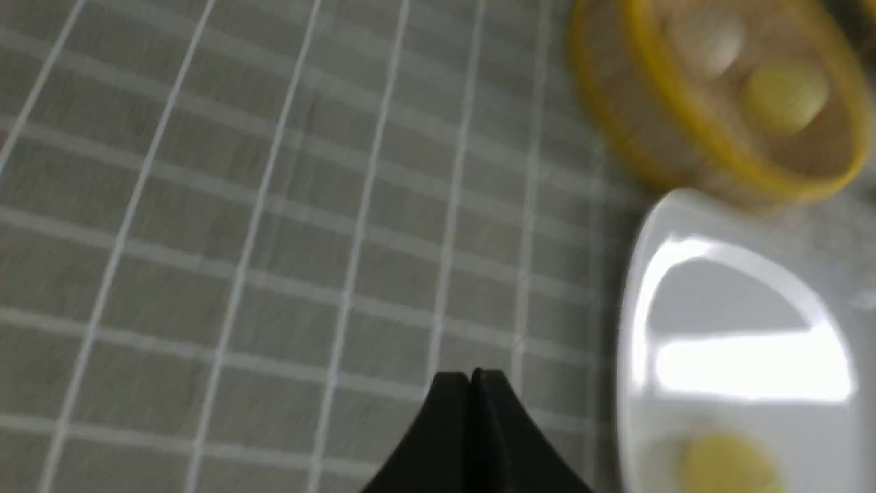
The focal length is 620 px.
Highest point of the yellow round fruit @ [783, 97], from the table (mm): 49
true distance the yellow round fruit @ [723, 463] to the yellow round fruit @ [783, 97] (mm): 256
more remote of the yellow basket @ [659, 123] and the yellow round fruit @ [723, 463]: yellow basket
